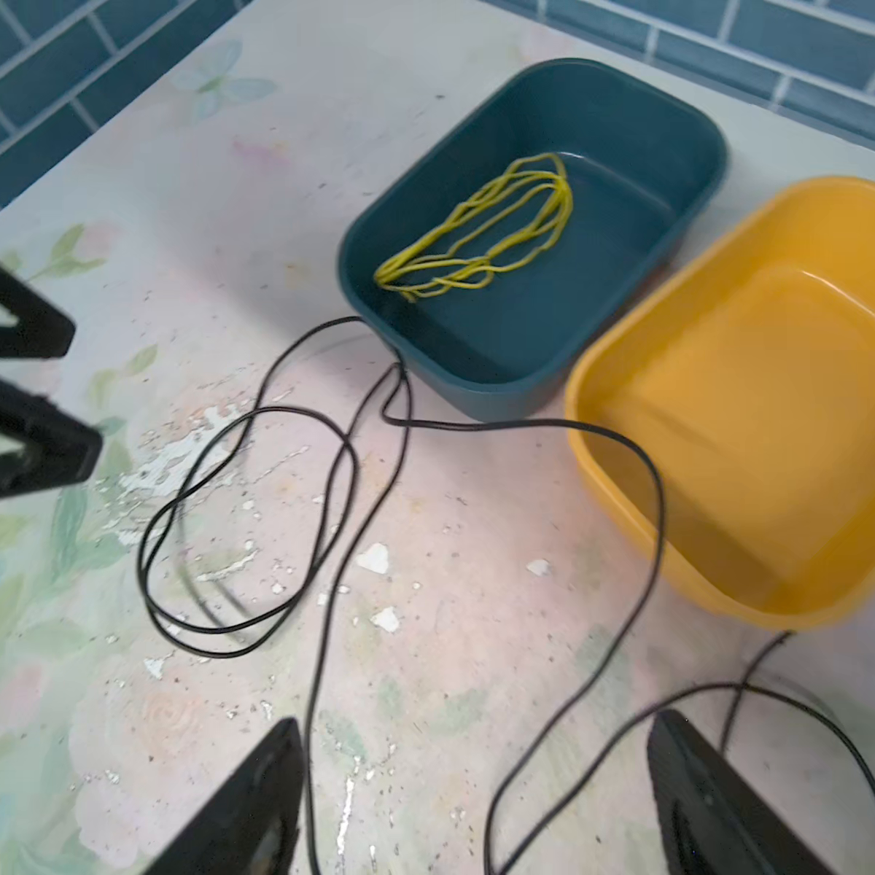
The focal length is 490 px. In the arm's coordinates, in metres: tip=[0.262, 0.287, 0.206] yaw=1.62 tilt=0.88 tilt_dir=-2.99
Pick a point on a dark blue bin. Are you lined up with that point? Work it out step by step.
Dark blue bin: pixel (491, 341)
Spot straight below the gripper: (507, 705)
Gap right in the picture ≈ -0.003 m
Gap up in the picture ≈ 0.217 m
Picture right, in the arm's axes = (cos(yaw), sin(yaw)) = (cos(1.62), sin(1.62)) = (-0.049, 0.999)
Picture up, in the arm's axes = (-sin(yaw), cos(yaw)) = (-0.999, -0.049)
Move = gap right × picture right + gap up × picture up = -0.003 × (-0.049, 0.999) + 0.217 × (-0.999, -0.049) = (-0.217, -0.014) m
Target = tip + move = (0.262, 0.287) + (-0.217, -0.014) = (0.045, 0.273) m
Distance to move = √((-0.217)² + (-0.014)²) = 0.217 m
Lined up (within 0.02 m)? 0.217 ≥ 0.02, so no
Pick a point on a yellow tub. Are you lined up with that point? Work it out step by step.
Yellow tub: pixel (827, 375)
Spot straight below the gripper: (507, 705)
Gap right in the picture ≈ 0.213 m
Gap up in the picture ≈ 0.181 m
Picture right, in the arm's axes = (cos(yaw), sin(yaw)) = (cos(1.62), sin(1.62)) = (-0.049, 0.999)
Picture up, in the arm's axes = (-sin(yaw), cos(yaw)) = (-0.999, -0.049)
Move = gap right × picture right + gap up × picture up = 0.213 × (-0.049, 0.999) + 0.181 × (-0.999, -0.049) = (-0.191, 0.204) m
Target = tip + move = (0.262, 0.287) + (-0.191, 0.204) = (0.071, 0.491) m
Distance to move = √((-0.191)² + 0.204²) = 0.279 m
Lined up (within 0.02 m)? 0.279 ≥ 0.02, so no
